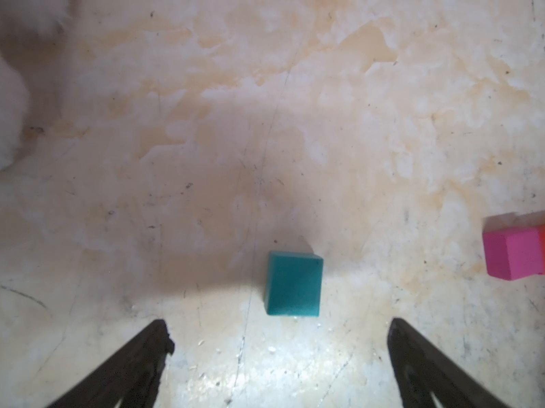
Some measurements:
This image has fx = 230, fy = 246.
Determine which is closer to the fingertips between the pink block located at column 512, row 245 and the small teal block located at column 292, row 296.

small teal block

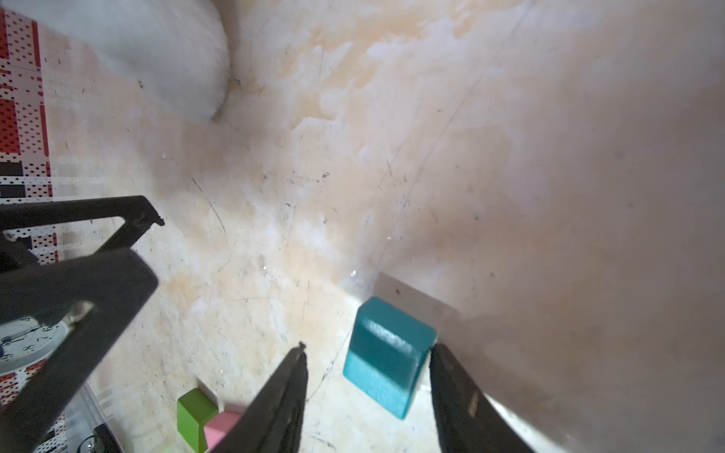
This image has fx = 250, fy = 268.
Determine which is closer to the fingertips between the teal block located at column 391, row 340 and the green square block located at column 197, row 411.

teal block

